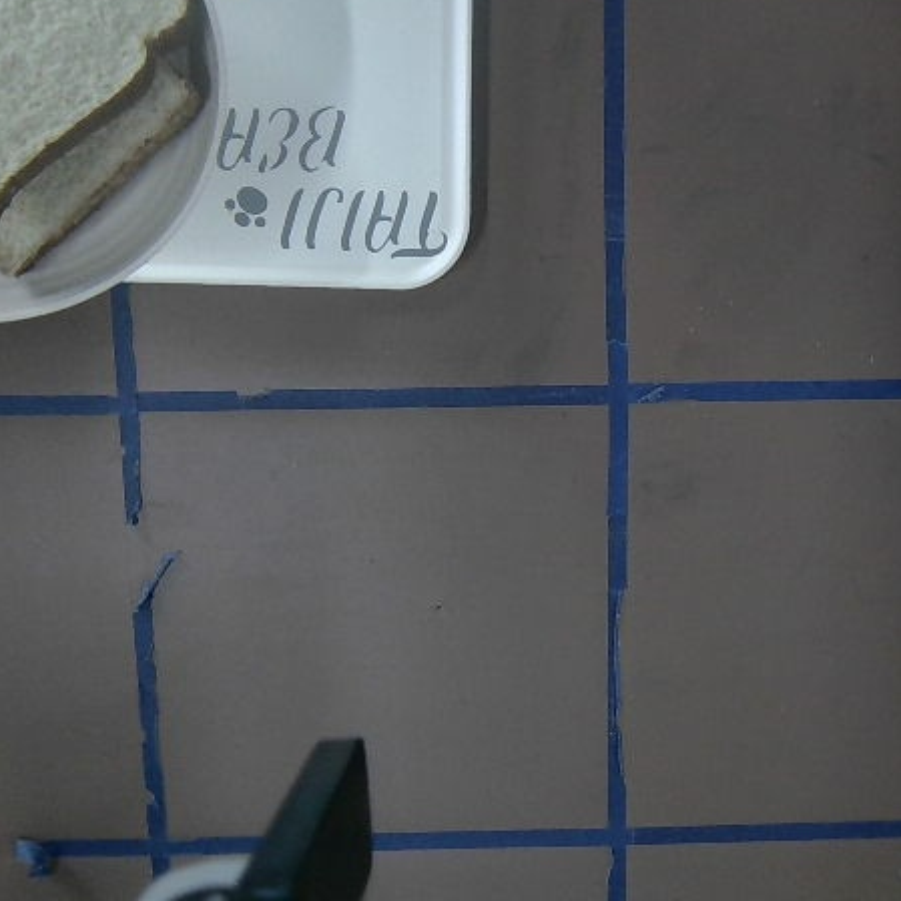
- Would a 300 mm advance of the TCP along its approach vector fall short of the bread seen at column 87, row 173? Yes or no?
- No
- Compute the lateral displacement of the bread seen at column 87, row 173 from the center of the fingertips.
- Left: 196 mm
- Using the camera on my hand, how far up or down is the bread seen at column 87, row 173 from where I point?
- Up: 133 mm
